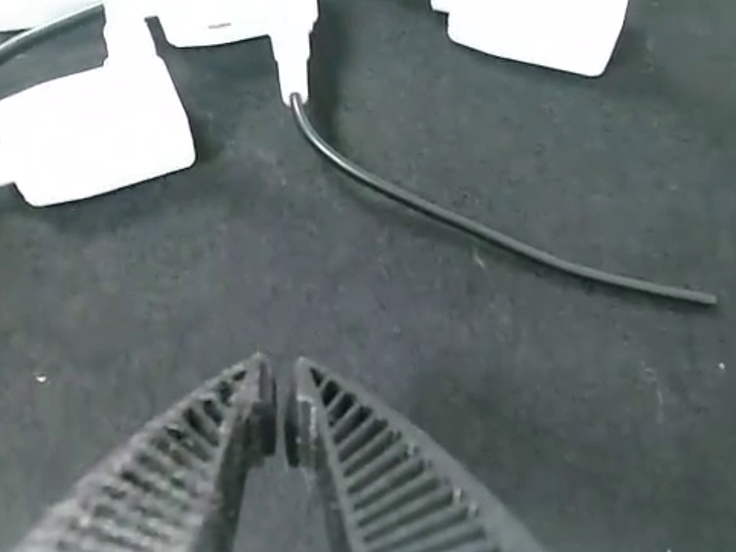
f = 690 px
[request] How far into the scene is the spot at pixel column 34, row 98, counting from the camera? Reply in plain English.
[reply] The spot at pixel column 34, row 98 appears at a camera distance of 18.4cm.
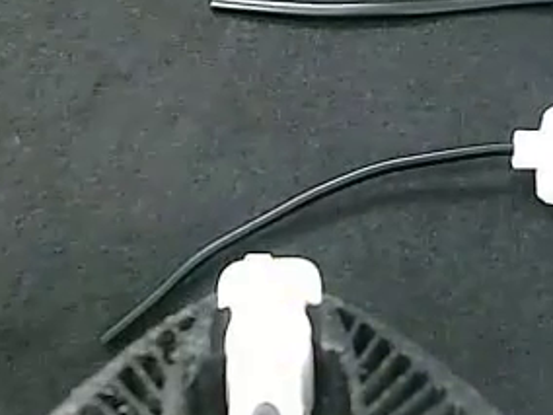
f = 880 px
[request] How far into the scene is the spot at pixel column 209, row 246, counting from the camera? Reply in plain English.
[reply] The spot at pixel column 209, row 246 appears at a camera distance of 25.7cm.
